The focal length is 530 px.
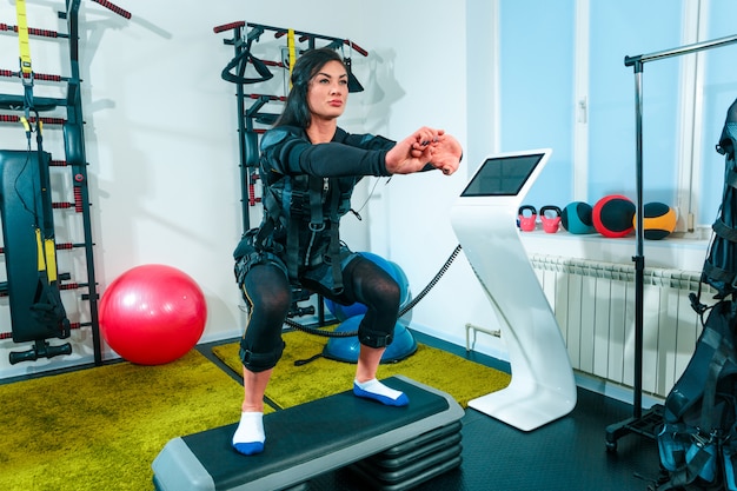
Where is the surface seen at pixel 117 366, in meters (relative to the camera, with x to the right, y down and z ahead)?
(-1.61, 0.78, 3.40)

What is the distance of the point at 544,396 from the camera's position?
8.67 feet

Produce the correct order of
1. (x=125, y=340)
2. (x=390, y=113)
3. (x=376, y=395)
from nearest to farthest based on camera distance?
1. (x=376, y=395)
2. (x=125, y=340)
3. (x=390, y=113)

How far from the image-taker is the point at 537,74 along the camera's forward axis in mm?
3326

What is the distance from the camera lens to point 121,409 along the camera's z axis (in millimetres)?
2768

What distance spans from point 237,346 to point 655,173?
284 cm

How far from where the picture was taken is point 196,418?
2.63m

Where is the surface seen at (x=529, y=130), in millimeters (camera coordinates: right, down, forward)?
(1032, -741, 3414)

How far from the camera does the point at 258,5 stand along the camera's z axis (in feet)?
13.1

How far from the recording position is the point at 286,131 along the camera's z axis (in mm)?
1761

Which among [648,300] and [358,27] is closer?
[648,300]

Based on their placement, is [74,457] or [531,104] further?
[531,104]

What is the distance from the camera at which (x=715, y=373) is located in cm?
174

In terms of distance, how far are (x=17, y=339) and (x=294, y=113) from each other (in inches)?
91.0

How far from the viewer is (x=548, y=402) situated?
8.53 ft

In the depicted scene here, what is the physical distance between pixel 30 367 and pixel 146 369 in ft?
2.44

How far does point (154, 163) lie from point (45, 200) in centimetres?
81

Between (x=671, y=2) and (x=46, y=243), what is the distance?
139 inches

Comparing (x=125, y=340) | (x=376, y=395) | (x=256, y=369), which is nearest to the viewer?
(x=256, y=369)

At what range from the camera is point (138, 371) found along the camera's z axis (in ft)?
10.9

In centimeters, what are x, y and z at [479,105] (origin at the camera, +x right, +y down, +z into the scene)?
(74, -93, 353)

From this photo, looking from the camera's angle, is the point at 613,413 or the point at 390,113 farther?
the point at 390,113

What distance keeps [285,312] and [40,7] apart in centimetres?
280
